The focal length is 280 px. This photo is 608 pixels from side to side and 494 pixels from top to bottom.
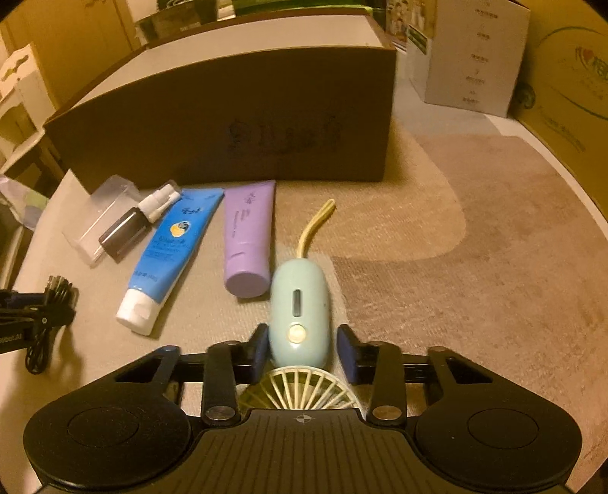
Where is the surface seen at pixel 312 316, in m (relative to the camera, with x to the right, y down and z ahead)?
(0.004, 0.026, 0.135)

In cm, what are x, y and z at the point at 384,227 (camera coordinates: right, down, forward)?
(6.0, -2.6, 20.6)

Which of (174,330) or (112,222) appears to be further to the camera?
(112,222)

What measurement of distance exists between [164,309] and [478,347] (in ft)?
0.709

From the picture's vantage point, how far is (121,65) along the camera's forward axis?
26.9 centimetres

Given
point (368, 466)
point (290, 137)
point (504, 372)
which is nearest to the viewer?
point (368, 466)

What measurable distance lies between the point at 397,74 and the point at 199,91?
35.3 centimetres

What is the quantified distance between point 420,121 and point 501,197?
0.133 meters

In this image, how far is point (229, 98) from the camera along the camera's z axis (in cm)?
17.3

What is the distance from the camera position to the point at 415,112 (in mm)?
296

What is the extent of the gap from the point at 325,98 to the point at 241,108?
0.198 feet

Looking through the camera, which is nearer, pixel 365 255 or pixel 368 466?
pixel 368 466

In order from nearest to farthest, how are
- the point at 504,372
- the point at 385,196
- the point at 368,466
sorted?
the point at 368,466 → the point at 504,372 → the point at 385,196

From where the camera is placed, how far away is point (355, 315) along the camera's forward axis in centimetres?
17.3

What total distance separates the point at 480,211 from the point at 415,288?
10.2 cm

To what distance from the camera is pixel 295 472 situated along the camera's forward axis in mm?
41

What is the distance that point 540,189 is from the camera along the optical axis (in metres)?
0.216

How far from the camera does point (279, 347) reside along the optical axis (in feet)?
0.409

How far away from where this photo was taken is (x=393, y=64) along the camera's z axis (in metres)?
0.140

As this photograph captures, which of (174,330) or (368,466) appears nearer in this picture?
(368,466)

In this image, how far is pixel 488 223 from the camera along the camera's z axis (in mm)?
199

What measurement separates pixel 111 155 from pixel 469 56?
16.51 inches

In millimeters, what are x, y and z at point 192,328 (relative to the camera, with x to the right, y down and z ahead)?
(-75, 44, 177)
